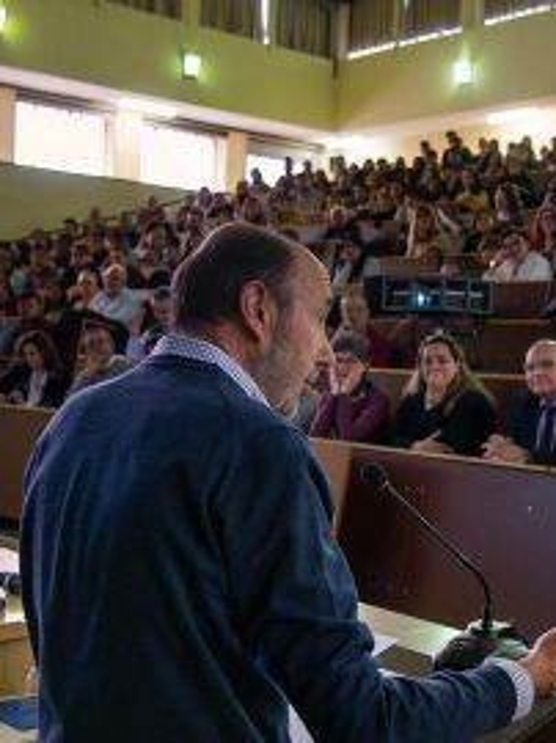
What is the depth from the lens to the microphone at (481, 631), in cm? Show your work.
Opposite edges: (374, 462), (453, 671)
Actual span across the line of sight ≈ 27.9 cm
Span in the image = sqrt((453 - 374)^2 + (671 - 462)^2) = 223 px
Focal length ≈ 1170 px
Distance = focal length * actual span / span in the image = 1170 * 27.9 / 223 = 146.4 cm
